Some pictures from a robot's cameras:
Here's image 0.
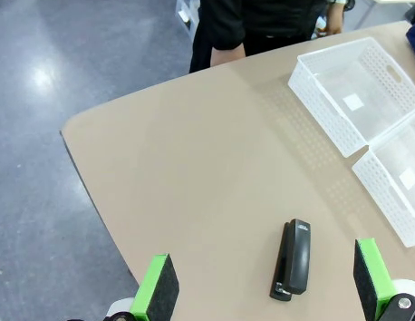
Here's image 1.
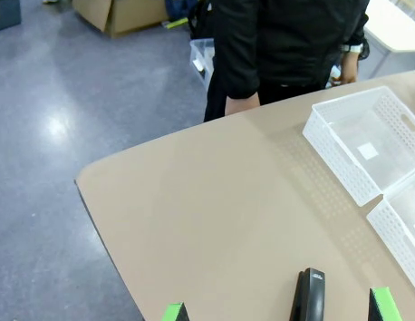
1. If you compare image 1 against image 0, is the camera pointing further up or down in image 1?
up
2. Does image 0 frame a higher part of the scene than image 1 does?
no
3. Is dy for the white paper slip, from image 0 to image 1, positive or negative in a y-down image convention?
positive
